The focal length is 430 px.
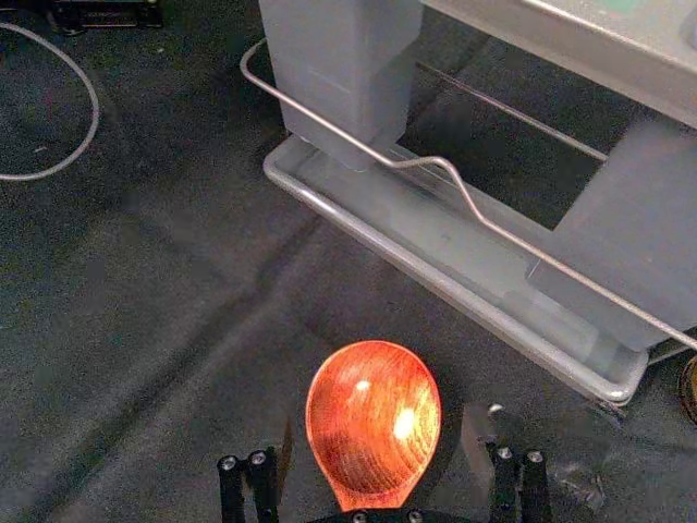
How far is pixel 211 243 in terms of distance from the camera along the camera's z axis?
0.853ft

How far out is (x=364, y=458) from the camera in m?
0.191

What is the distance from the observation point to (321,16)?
0.528ft

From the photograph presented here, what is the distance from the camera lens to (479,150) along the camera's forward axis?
11.52 inches

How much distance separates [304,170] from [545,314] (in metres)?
0.162

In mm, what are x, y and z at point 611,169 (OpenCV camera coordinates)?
(80, -28, 129)

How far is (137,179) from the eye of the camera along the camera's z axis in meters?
0.280

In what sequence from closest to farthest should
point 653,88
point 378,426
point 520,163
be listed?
point 653,88 < point 378,426 < point 520,163

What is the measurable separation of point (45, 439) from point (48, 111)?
228 millimetres

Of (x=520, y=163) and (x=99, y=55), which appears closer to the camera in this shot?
(x=520, y=163)

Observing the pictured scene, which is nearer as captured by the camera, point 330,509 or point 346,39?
point 346,39

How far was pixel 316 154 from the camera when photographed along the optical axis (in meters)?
0.271

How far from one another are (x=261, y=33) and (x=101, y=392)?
0.957ft

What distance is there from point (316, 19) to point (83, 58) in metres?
0.264

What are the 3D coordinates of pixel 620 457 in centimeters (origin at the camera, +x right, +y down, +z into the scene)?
(13.0, 9.3, 20.2)

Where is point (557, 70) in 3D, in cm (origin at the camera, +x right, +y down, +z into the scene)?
(16.1, -14.8, 32.6)

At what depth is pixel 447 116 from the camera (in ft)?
1.008

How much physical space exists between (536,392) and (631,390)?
4.1 centimetres

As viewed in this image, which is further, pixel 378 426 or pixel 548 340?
pixel 548 340

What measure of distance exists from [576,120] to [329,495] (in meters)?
0.293

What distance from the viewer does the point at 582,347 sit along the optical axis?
0.216 metres

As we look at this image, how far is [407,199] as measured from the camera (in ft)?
0.858

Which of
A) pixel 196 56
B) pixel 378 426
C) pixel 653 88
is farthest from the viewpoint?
pixel 196 56
